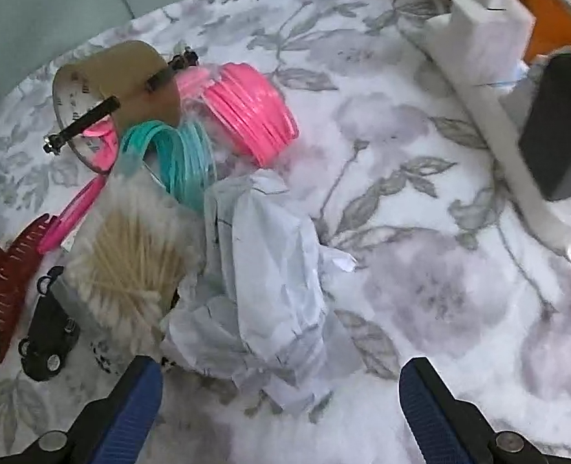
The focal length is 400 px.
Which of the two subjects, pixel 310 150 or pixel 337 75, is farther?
pixel 337 75

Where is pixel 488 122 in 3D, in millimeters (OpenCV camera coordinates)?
(122, -67, 210)

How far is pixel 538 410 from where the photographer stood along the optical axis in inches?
5.71

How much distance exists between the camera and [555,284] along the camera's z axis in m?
0.17

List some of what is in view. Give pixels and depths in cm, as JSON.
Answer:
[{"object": "white power strip", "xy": [516, 110], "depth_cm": 18.7}]

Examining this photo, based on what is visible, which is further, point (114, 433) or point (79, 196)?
point (79, 196)

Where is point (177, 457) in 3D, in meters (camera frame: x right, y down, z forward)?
(-0.055, 0.114, 0.173)

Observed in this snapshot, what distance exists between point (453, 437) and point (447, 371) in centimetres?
10.1

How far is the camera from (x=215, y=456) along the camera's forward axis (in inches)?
6.70

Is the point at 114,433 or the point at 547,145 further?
the point at 547,145

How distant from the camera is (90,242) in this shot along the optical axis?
7.26 inches

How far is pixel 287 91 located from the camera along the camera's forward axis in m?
0.28

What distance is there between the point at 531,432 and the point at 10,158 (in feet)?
1.59

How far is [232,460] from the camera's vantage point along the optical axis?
0.17m

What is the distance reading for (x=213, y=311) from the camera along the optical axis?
132mm

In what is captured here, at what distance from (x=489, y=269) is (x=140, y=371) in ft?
0.56

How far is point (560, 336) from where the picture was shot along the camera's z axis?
15.8 cm

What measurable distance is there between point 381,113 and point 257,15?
0.609 ft
